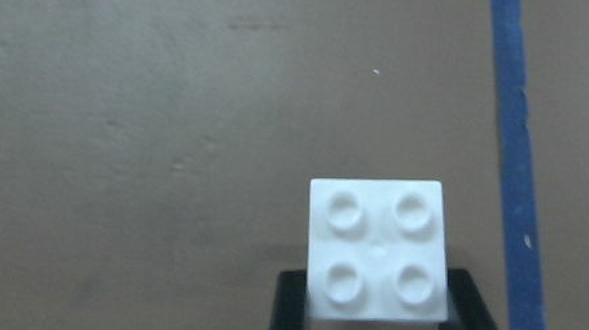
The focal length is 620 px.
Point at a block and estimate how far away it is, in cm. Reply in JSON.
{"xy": [376, 260], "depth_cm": 14.0}
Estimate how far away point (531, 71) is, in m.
0.198
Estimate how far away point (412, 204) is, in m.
0.145
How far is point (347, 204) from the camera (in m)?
0.144
